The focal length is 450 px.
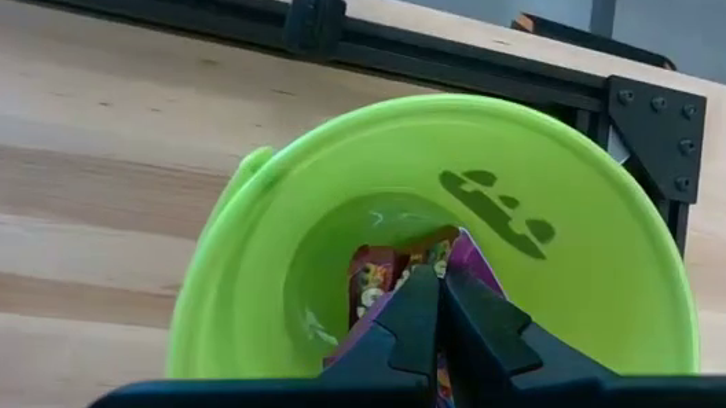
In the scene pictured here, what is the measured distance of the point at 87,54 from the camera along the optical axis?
222mm

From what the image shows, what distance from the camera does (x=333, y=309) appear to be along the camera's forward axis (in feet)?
0.647

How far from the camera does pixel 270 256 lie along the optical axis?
0.491 feet

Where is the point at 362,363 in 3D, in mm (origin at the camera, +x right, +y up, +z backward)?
(0, -22, -61)

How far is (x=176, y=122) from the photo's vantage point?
0.224m

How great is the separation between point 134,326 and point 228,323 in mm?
111

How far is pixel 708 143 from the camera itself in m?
0.255

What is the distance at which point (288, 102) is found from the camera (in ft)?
0.756

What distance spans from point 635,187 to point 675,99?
5.85 inches

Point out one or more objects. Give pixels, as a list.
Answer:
- magenta packet (469,265)

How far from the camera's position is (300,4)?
0.205 metres

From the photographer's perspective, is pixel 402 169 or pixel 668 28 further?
pixel 668 28

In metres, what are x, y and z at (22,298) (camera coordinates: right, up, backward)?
(-0.153, -0.043, -0.213)

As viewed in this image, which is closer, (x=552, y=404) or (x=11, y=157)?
(x=552, y=404)

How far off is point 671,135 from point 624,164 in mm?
29

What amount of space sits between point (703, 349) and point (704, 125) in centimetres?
13.2

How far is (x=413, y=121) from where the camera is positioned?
12.5 centimetres

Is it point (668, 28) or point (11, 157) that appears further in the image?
point (668, 28)
